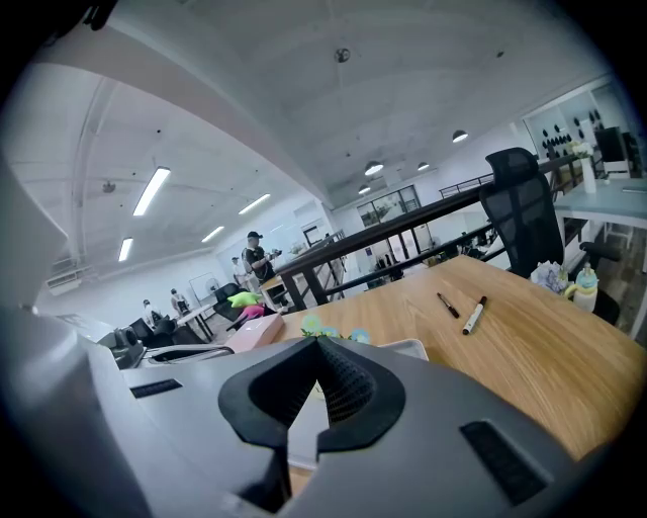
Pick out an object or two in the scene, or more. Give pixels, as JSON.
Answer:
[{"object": "flower tops", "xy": [329, 329]}]

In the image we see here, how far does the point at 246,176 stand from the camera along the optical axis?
12.884 ft

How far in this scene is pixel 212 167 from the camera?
284.2cm

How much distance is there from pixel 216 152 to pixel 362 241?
3688 mm

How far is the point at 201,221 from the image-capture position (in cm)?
487.5

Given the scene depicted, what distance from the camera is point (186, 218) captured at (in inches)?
161.71

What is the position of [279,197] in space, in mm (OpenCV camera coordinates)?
(-1477, -2253, 5211)

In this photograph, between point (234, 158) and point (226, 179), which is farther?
point (226, 179)

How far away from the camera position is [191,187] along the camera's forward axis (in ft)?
9.717

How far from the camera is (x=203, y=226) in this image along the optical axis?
5.196 meters

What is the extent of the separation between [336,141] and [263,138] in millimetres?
3467

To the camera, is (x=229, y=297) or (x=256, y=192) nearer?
(x=229, y=297)

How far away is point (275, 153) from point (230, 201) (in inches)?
169.76

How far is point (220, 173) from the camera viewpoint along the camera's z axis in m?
3.217

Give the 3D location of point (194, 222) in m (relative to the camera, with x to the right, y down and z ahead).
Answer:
(-4.629, -1.403, 4.625)

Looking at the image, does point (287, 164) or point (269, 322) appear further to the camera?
point (287, 164)

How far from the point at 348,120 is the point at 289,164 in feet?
8.615

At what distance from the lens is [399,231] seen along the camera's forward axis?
707 mm
